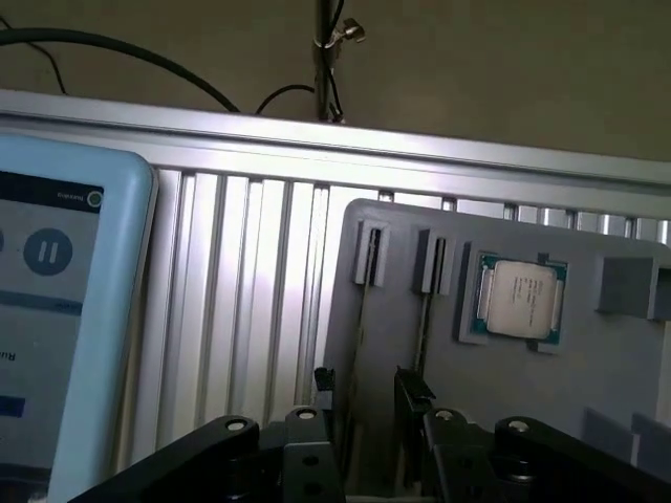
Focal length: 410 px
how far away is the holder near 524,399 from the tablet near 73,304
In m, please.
0.26m
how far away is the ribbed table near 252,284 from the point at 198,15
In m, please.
1.15m
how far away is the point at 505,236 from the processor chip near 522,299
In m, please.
0.04m
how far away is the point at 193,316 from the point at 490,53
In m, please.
1.21m
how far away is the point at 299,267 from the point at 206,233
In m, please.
0.06m
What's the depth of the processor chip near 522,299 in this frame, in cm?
23cm
